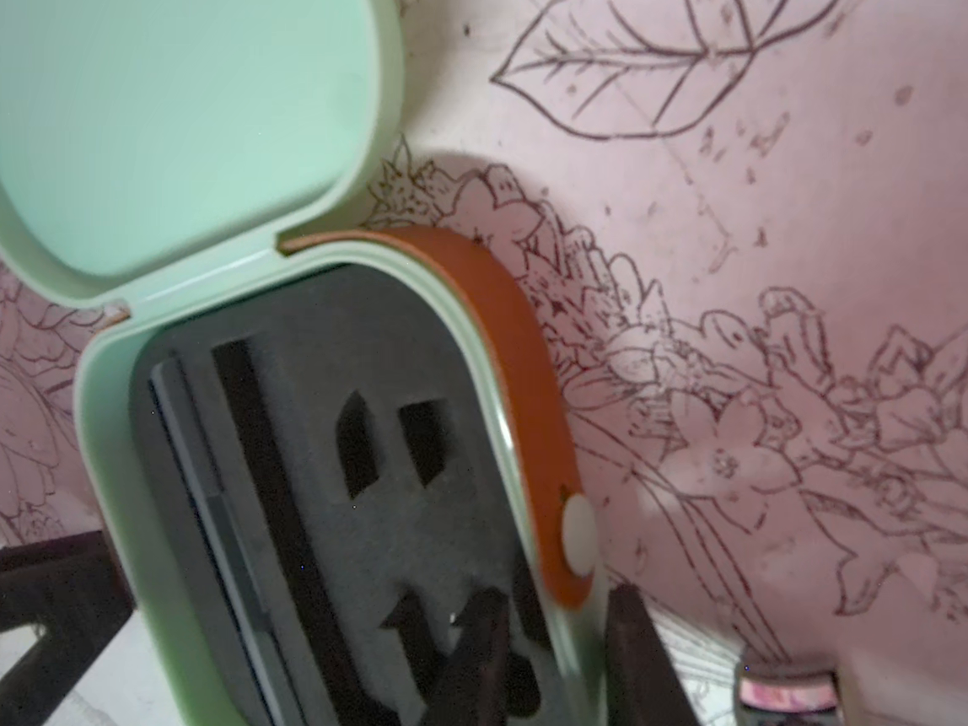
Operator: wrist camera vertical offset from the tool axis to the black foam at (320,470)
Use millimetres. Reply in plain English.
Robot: Viewed through the wrist-mounted camera, the black foam at (320,470) is displaced vertically from the gripper's boresight by 13 mm up.
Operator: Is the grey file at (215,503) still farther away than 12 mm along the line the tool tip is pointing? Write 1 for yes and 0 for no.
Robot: 1
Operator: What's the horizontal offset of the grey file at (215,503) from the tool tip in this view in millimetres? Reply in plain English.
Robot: Seen from the wrist camera, the grey file at (215,503) is offset from the fingertips by 70 mm to the left.
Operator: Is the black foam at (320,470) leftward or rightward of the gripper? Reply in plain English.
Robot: The black foam at (320,470) lies to the gripper's left.
